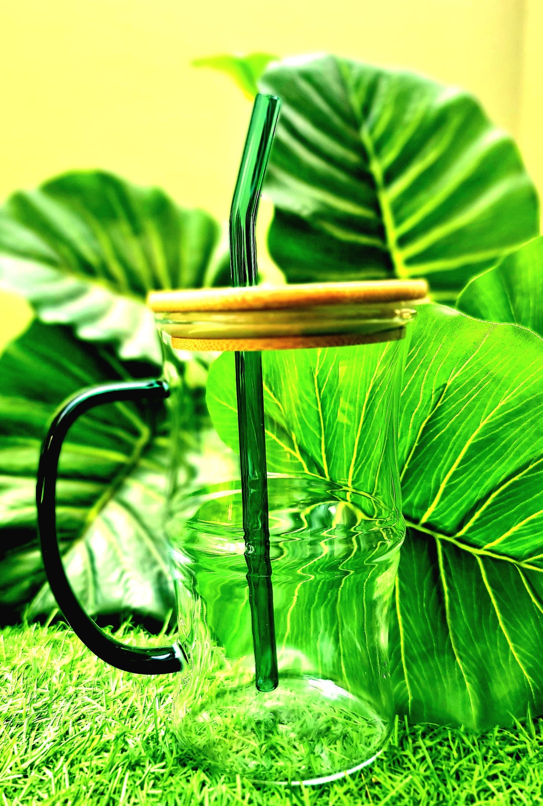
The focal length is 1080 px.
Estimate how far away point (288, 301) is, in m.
0.291
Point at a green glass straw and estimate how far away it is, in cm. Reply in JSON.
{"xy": [254, 393], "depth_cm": 32.4}
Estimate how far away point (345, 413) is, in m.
0.334
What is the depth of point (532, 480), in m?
0.372
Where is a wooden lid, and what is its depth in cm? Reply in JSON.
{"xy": [288, 296], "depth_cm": 29.1}
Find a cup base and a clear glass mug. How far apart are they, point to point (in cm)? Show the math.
Cup base: pixel (283, 732), depth ≈ 33.9 cm
Clear glass mug: pixel (303, 527), depth ≈ 34.0 cm
Gap in the image plane ≈ 6.4 cm
Depth gap = 34.0 - 33.9 = 0.1 cm
Distance = sqrt(gap in the image plane^2 + depth gap^2) = sqrt(6.4^2 + 0.1^2) = 6.4 cm
